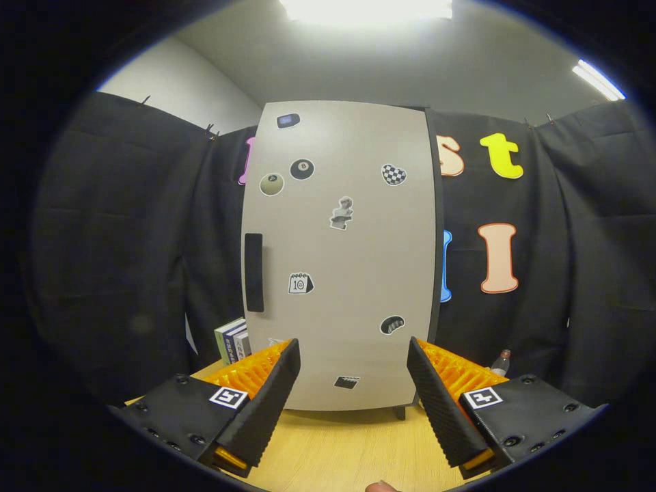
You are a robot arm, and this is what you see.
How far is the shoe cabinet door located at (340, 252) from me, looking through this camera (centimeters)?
I'd say 34.4 centimeters.
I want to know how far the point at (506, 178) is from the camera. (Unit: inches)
26.3 inches from the camera.
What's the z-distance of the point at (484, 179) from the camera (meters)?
Depth: 0.711 meters.
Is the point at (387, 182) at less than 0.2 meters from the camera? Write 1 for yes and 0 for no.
0
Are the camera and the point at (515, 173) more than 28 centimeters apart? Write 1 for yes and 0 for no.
1
